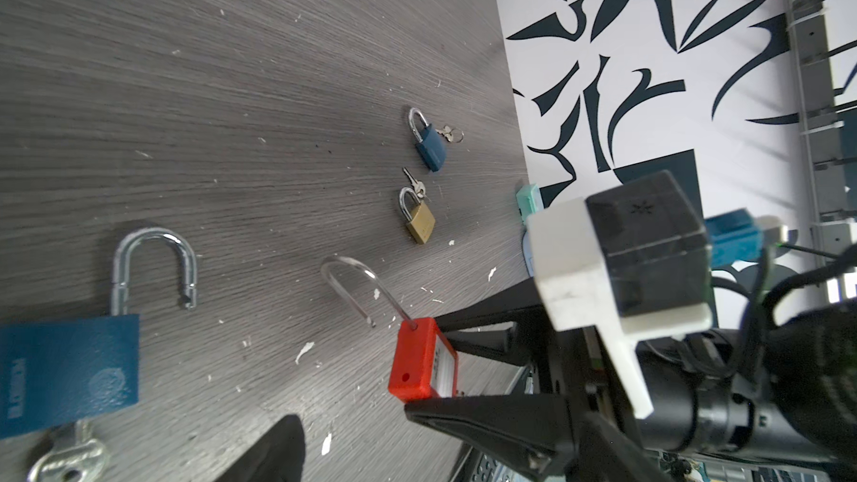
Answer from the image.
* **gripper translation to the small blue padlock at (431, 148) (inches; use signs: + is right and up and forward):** (-0.1, 1.0, 11.6)
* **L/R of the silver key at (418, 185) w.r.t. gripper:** left
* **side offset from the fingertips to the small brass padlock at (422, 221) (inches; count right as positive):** -0.5
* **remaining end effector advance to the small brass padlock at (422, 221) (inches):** 9.3
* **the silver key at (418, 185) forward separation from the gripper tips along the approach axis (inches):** 10.5
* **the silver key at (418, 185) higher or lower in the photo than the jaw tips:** higher
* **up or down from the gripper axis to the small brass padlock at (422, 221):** down
